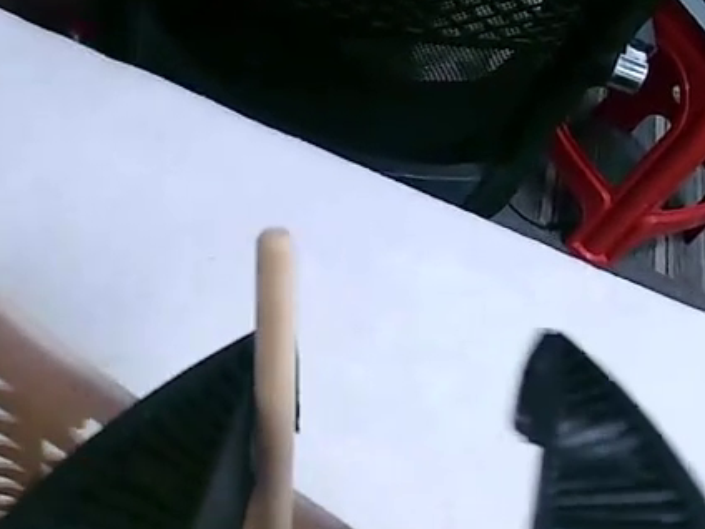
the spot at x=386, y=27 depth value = 59.7 cm.
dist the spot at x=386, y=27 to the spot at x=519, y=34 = 10.6 cm.
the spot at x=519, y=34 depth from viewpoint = 59.5 cm.
